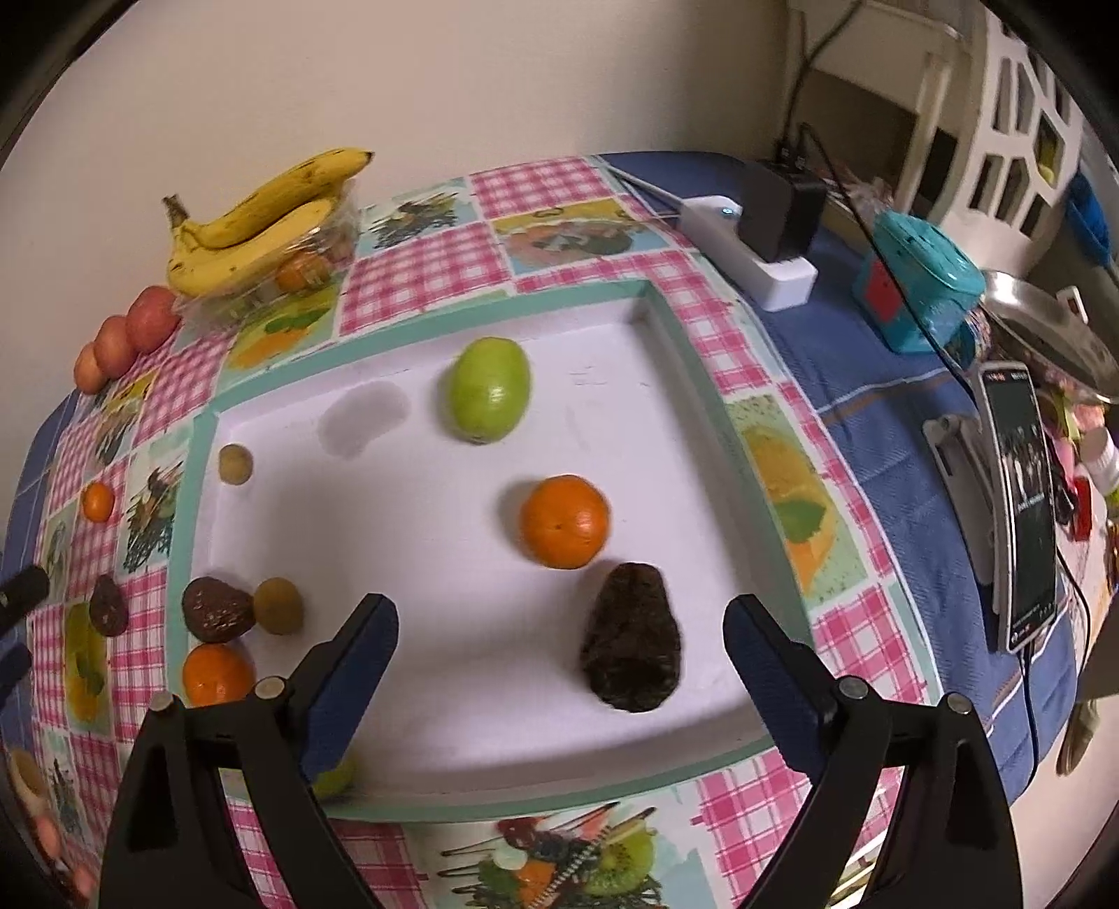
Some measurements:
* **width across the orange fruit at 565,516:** 3.3 centimetres.
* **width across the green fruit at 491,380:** 3.6 centimetres.
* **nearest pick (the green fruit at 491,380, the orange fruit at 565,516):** The orange fruit.
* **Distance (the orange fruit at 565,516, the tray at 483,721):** 8.9 centimetres.
